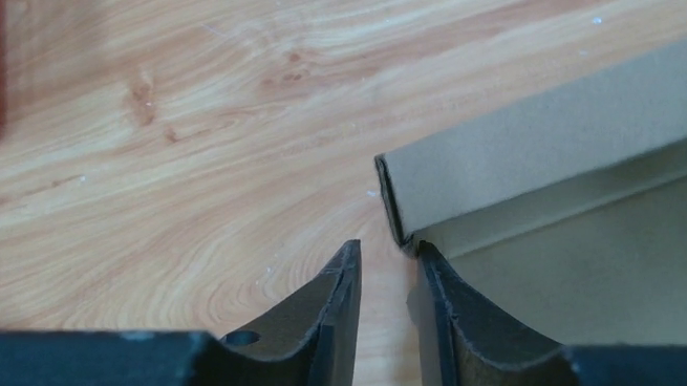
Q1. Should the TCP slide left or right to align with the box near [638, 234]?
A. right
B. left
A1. A. right

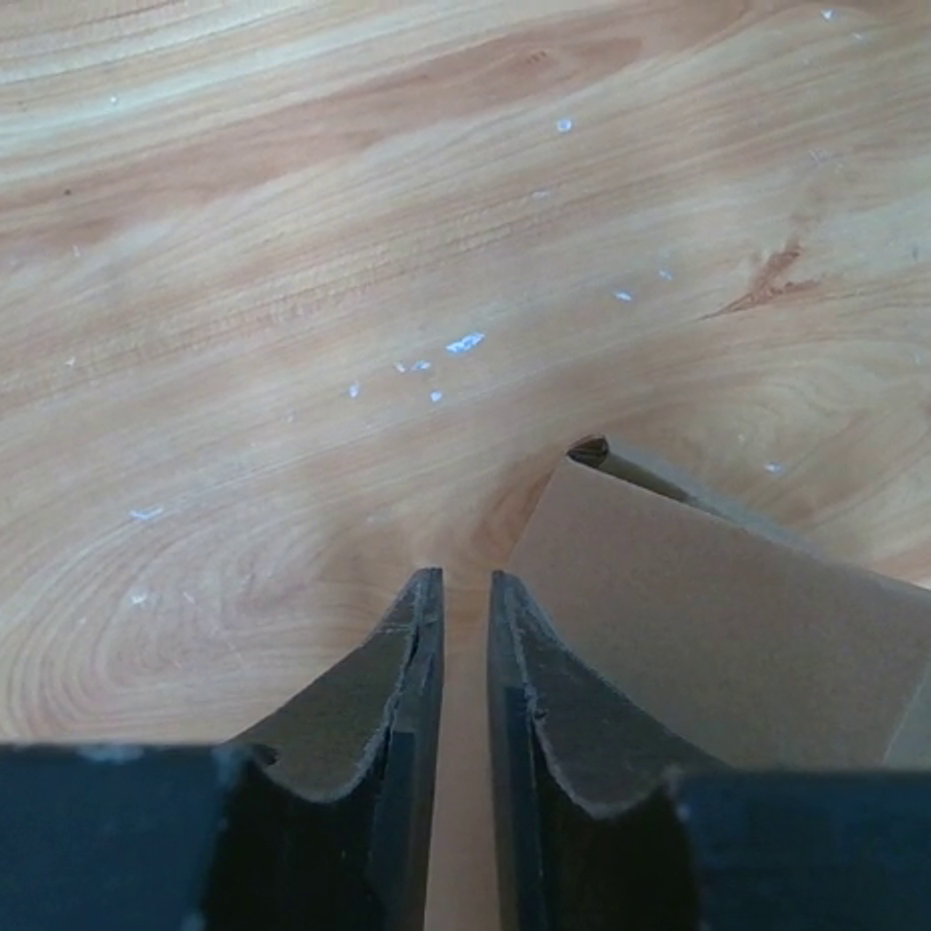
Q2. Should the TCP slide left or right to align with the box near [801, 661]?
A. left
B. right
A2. B. right

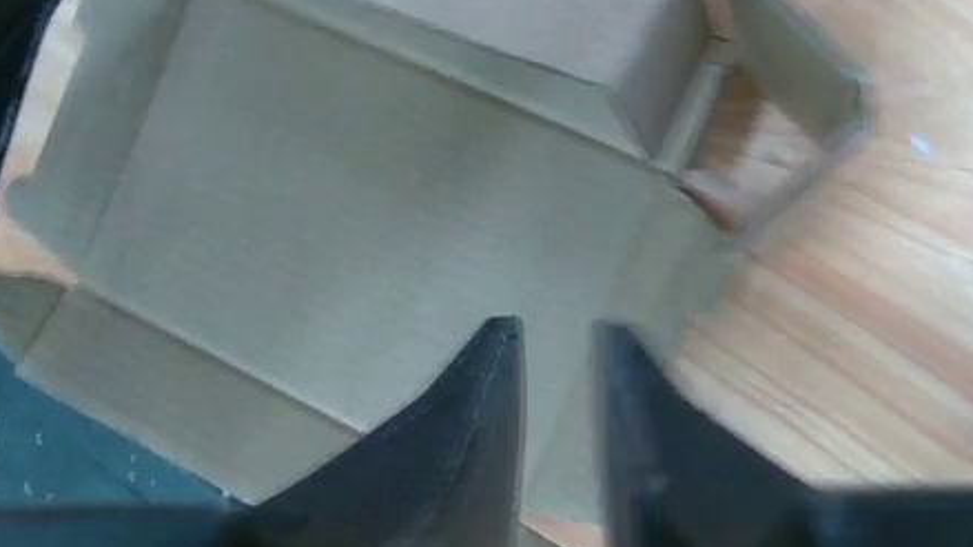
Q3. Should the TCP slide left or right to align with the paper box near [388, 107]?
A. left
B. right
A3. A. left

